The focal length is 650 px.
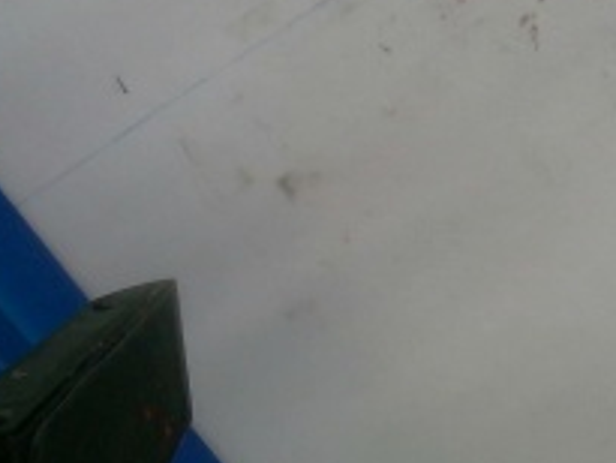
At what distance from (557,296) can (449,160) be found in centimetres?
6.3

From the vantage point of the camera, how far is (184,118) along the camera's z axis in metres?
0.23

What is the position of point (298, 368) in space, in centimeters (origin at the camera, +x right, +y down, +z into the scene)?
(-0.2, 5.0, 23.7)

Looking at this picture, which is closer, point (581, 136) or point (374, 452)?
point (581, 136)

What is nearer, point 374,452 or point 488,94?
point 488,94

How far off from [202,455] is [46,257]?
8.6 centimetres

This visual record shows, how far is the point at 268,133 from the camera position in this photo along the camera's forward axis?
0.738 ft

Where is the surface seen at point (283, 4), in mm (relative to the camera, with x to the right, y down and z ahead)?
(-7, -73, 218)

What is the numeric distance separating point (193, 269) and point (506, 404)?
4.89 inches

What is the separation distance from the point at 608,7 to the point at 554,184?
6.1cm

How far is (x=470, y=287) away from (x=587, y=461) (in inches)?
3.35

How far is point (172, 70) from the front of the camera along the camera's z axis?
0.22 metres

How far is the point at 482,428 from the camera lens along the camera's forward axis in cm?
23.6

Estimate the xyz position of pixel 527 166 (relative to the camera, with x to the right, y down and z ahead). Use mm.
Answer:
(76, -23, 220)

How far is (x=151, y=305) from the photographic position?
89 millimetres

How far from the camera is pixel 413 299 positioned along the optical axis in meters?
0.23

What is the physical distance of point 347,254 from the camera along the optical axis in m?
0.23

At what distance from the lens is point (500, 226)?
22.4 cm

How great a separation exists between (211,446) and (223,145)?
0.11 m

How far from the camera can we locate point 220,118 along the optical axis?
22.6 centimetres
